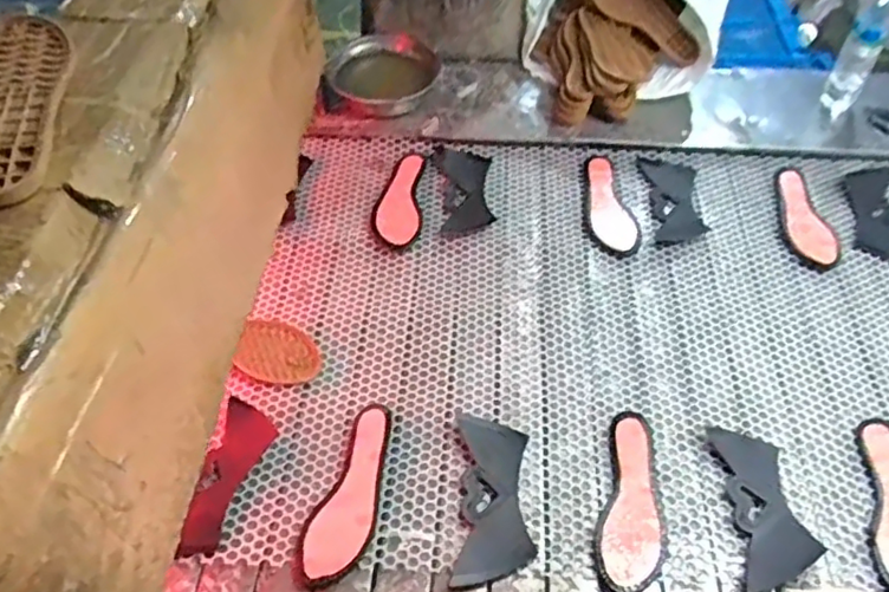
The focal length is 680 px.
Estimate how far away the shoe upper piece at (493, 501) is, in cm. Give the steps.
Edge pixels: (487, 420), (481, 585)
Physical size ≈ 20.3 cm
Size in the image = √((487 - 481)² + (585 - 420)²) = 165 px
Distance from the camera = focal length · physical size / size in the image = 680 · 20.3 / 165 = 83.7 cm
